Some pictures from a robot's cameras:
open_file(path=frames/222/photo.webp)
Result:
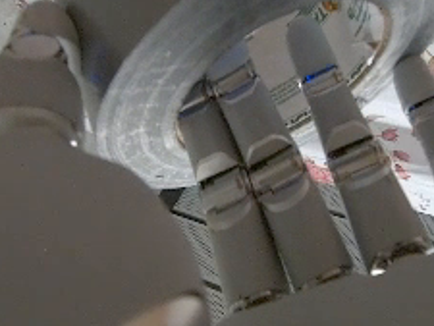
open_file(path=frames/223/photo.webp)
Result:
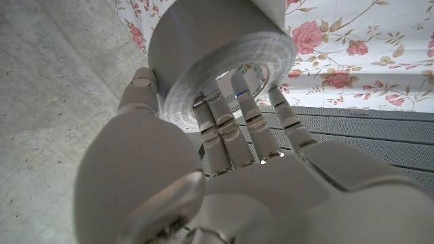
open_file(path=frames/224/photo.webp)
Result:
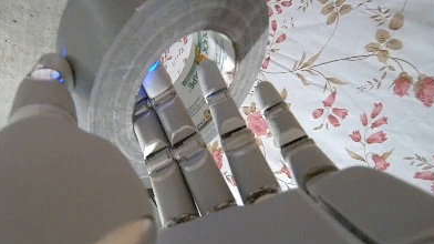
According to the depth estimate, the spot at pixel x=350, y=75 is 0.488 metres from the camera.
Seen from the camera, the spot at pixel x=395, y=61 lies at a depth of 0.450 metres.
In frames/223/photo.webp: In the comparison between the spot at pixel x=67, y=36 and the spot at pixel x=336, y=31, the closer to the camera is the spot at pixel x=336, y=31.
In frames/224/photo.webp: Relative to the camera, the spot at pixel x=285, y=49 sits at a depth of 0.572 metres.
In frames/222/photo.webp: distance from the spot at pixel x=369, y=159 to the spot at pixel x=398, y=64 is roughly 0.044 metres
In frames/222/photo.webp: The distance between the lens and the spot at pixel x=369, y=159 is 0.104 metres.
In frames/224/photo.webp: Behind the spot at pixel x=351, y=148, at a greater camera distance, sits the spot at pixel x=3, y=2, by 0.207 metres.
